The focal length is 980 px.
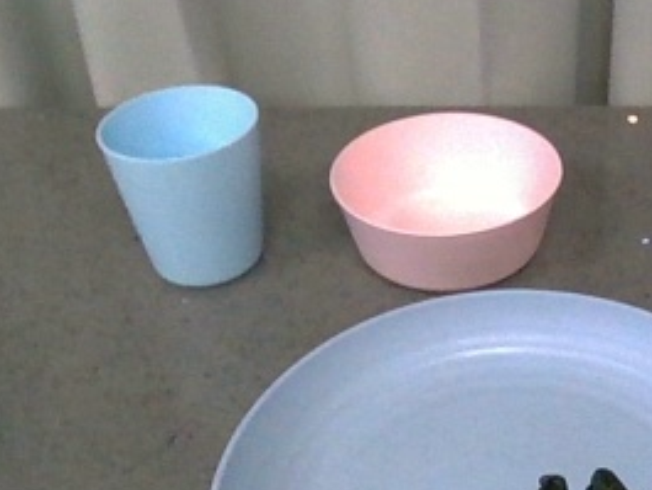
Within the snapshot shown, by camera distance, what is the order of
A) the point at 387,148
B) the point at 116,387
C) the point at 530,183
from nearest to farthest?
the point at 116,387, the point at 530,183, the point at 387,148

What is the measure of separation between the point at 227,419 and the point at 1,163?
0.30 m

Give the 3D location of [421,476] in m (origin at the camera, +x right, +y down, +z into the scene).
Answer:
(0.038, 0.092, 0.388)

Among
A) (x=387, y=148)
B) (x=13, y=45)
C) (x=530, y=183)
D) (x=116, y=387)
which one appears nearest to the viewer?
(x=116, y=387)

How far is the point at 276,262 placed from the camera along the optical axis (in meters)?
0.54

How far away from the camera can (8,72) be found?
2.394 ft

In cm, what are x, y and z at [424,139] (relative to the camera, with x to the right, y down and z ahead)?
(5.7, -6.0, 55.8)

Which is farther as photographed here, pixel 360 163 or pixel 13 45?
pixel 13 45

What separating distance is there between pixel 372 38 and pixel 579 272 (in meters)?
0.24

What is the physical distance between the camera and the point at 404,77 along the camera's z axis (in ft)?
2.19

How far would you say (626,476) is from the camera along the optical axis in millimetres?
370

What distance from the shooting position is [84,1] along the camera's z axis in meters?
0.67

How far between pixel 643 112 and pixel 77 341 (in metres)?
0.39

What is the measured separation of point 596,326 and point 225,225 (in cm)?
19.2

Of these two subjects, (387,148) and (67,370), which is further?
(387,148)

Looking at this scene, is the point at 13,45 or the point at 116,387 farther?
the point at 13,45

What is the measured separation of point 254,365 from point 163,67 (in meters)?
0.29

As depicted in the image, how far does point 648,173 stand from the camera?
57.7 centimetres

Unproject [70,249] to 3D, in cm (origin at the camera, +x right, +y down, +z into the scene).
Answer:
(-13.8, 0.3, 57.2)

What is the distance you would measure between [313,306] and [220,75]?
0.842 ft

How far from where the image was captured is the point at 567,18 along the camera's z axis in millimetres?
642

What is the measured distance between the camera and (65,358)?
1.613 feet

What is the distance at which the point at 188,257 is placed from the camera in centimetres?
51.2
